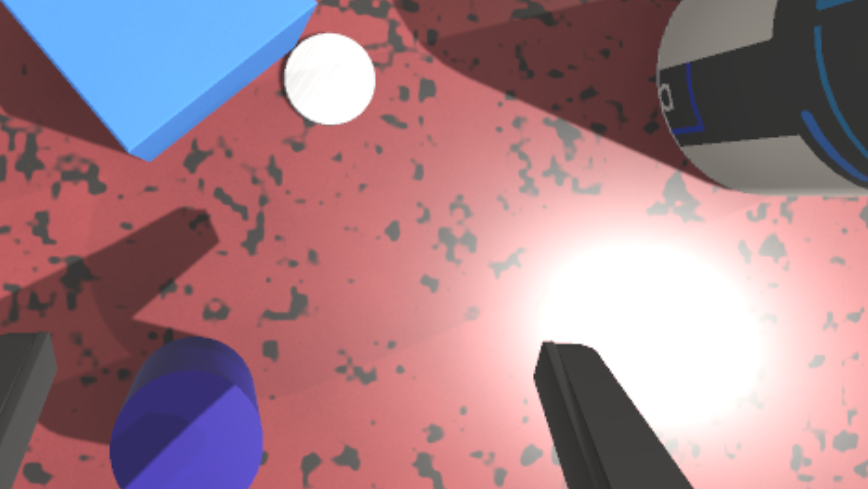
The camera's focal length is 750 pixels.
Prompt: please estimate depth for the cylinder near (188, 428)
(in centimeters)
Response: The cylinder near (188, 428) appears at a camera distance of 15.4 cm.

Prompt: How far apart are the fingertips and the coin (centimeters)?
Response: From the fingertips, the distance to the coin comes to 9.5 cm.

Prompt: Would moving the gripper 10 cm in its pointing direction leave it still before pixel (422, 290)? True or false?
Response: False.

